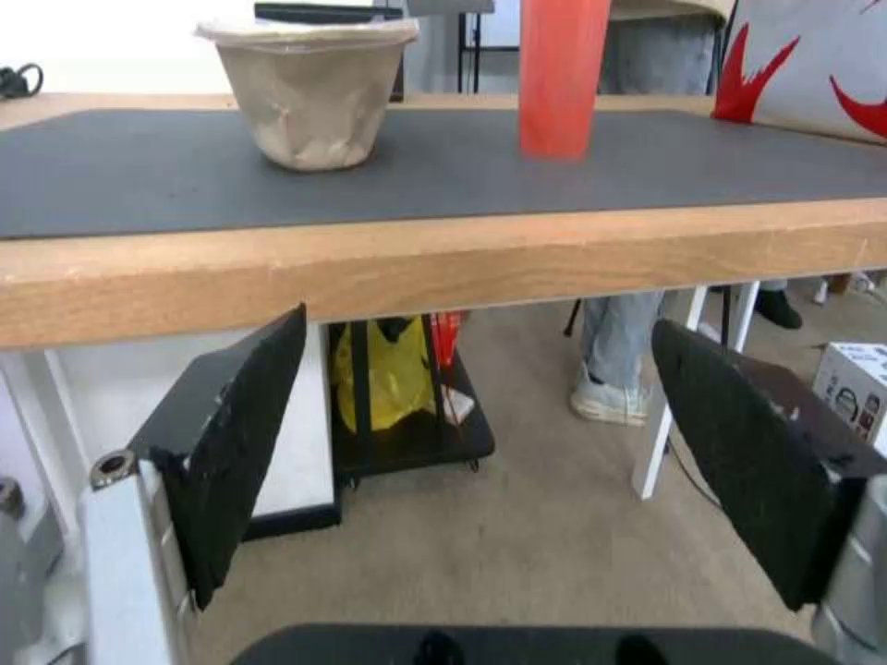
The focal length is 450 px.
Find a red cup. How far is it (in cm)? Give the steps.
Position in the image: (562, 30)
Opposite edges: (520, 78), (598, 80)
Span in the image = √((598 - 520)² + (80 - 78)²) = 78 px
Physical span ≈ 5.7 cm
Depth = focal length · physical span / span in the image = 450 · 5.7 / 78 = 32.9 cm
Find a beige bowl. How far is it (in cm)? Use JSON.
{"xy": [312, 86], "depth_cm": 25.2}
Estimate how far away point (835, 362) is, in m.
1.32
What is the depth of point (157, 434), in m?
0.08
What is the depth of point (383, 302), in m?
0.20
